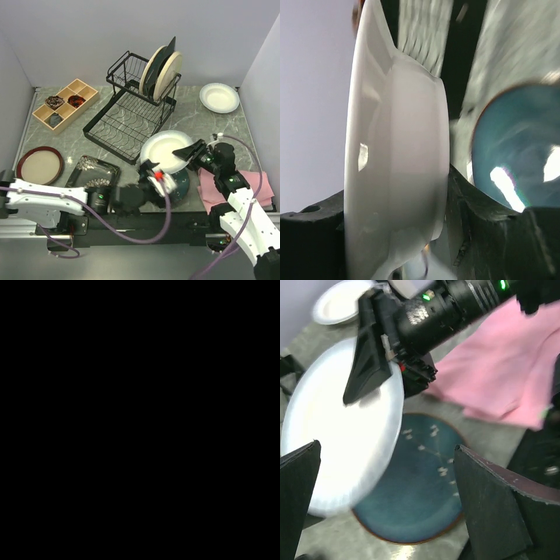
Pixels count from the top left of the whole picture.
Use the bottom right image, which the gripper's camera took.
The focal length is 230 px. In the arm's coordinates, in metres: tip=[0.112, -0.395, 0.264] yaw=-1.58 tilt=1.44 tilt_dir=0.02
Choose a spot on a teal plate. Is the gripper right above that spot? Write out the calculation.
Teal plate: at (414, 498)
Going straight down, the gripper lands at: (431, 513)
Offset right in the image ~ -0.026 m
Offset up in the image ~ 0.024 m
Image right, in the arm's axes = (cos(yaw), sin(yaw)) = (cos(-1.58), sin(-1.58)) = (-0.009, -1.000)
Image up, in the arm's axes = (-sin(yaw), cos(yaw)) = (1.000, -0.009)
Move = offset right * image right + offset up * image up = -0.026 * (-0.009, -1.000) + 0.024 * (1.000, -0.009) = (0.024, 0.026) m
New position = tip + move = (0.112, -0.395) + (0.024, 0.026) = (0.136, -0.369) m
Length of the move = sqrt(0.024**2 + 0.026**2) = 0.035 m
Lined up (within 0.02 m)? 0.035 >= 0.02, so no
